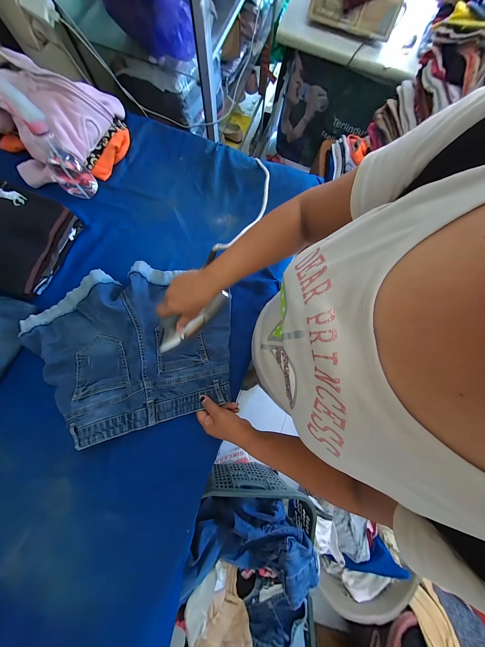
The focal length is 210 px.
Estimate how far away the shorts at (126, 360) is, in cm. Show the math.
Edges: (42, 375), (230, 313)
Actual size ≈ 42.2 cm
Apparent size = √((230 - 42)² + (375 - 313)²) = 198 px
Distance = focal length · actual size / apparent size = 210 · 42.2 / 198 = 44.8 cm
